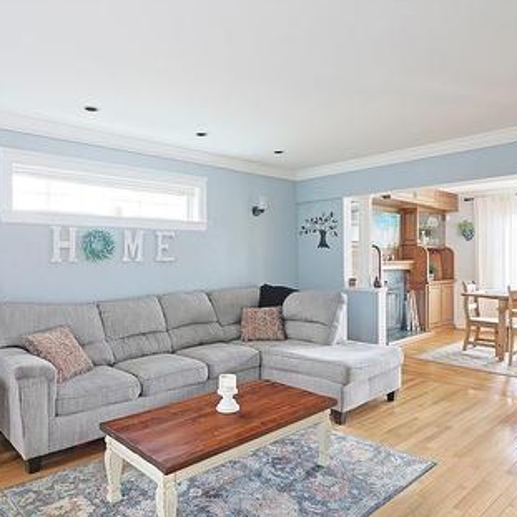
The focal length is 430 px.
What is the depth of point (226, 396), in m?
2.475
